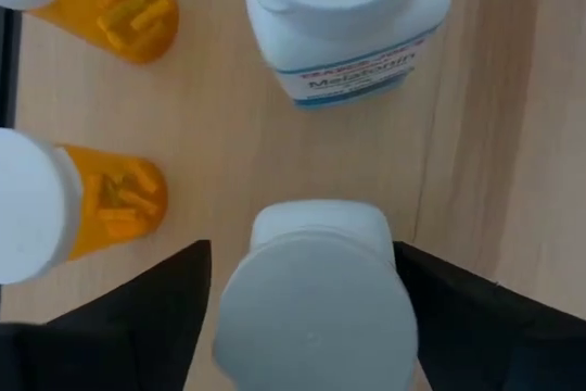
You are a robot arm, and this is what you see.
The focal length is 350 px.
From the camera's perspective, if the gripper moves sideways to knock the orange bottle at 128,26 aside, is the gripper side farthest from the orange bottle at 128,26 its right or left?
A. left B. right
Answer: B
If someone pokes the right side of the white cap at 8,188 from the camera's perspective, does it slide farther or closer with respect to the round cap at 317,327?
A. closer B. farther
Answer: B
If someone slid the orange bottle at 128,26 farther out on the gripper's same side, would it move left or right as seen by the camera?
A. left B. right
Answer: A
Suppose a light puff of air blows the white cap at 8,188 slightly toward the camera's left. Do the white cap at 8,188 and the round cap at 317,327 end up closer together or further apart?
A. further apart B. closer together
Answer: A
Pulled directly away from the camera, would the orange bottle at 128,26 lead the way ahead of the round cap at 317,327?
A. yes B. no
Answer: A
